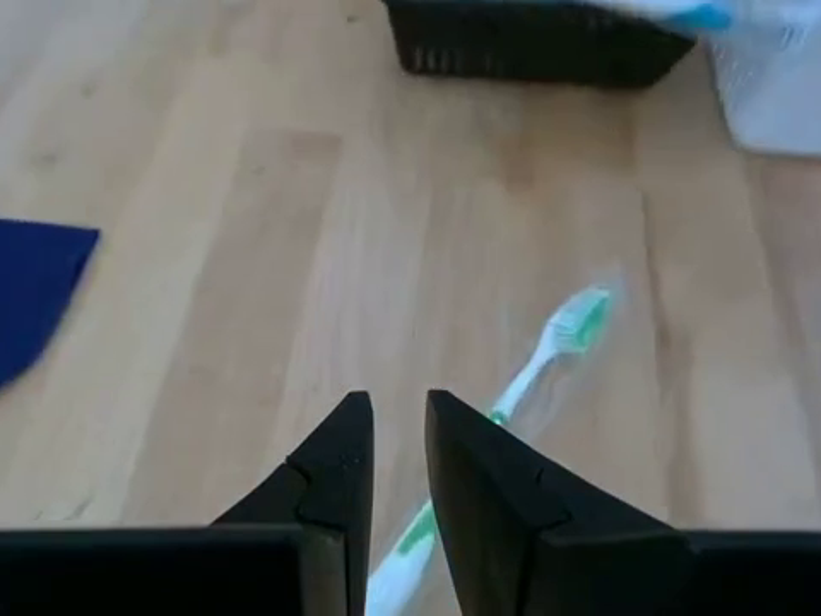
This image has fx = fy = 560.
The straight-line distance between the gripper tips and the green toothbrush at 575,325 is 5.4 in.
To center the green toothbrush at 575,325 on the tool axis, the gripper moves 3.2 in right and 1.0 in down.
